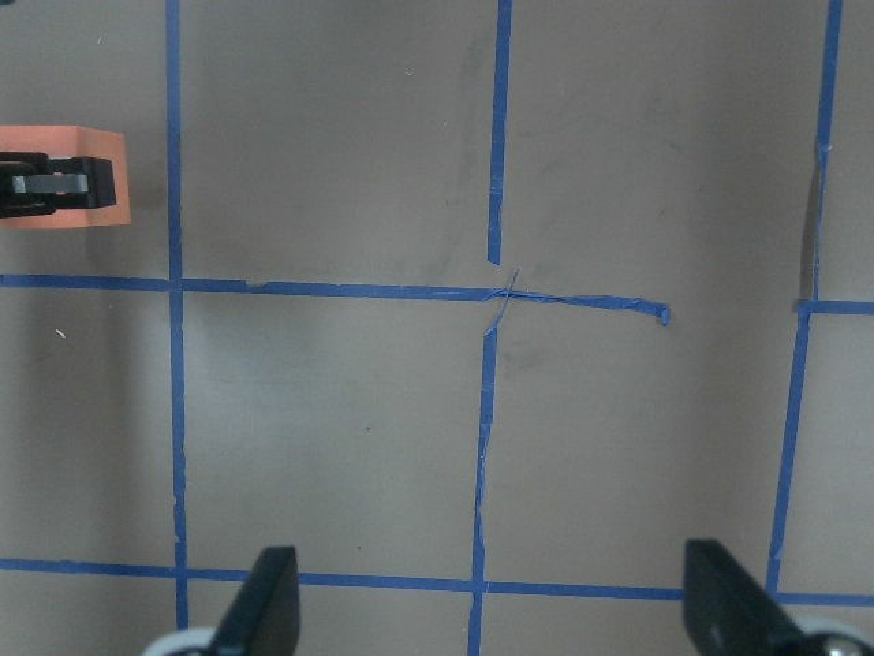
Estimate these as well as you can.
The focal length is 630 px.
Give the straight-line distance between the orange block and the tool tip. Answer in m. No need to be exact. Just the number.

0.36

